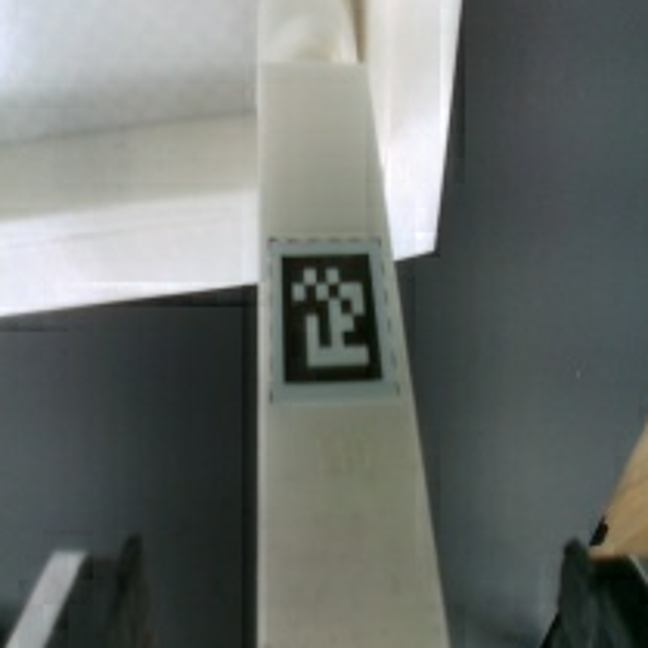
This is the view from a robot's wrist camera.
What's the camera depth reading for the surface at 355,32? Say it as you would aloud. Six inches
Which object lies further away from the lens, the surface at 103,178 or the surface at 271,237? The surface at 103,178
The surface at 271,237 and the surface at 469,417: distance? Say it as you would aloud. Nine inches
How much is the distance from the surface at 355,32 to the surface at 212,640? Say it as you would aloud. Fourteen inches
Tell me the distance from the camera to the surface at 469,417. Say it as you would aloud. Twelve inches
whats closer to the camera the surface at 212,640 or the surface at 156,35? The surface at 156,35
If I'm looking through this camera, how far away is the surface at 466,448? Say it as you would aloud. Twelve inches
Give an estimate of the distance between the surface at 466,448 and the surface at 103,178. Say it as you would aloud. Nine inches
